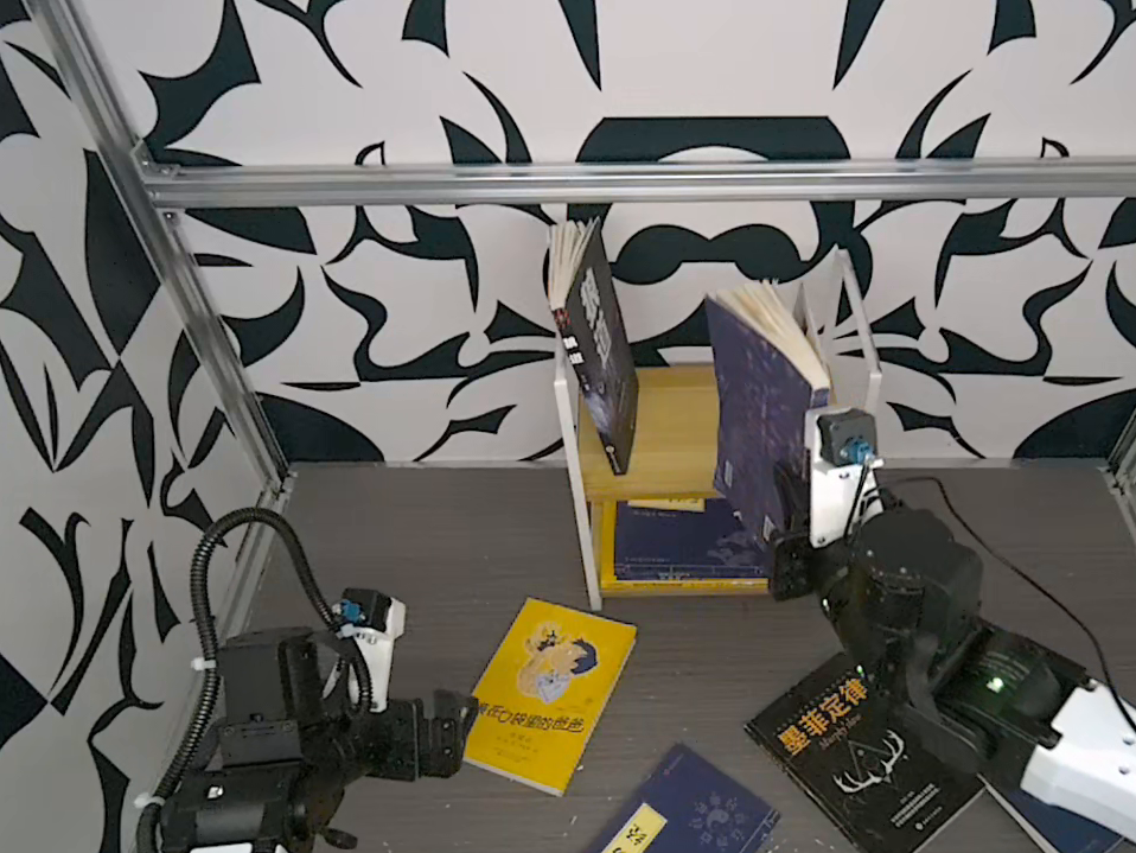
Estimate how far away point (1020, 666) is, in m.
0.533
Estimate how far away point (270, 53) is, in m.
0.872
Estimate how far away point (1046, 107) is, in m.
0.922
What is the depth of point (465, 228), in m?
1.020
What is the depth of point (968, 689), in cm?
52.6
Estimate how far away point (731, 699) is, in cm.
99.8
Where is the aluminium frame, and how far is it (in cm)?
(177, 186), 95.1 cm
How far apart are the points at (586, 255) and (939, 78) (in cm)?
40.5
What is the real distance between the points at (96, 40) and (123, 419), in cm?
36.1
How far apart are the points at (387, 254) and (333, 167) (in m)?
0.107
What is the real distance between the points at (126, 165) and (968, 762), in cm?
98.4
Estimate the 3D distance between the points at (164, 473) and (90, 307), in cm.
20.1
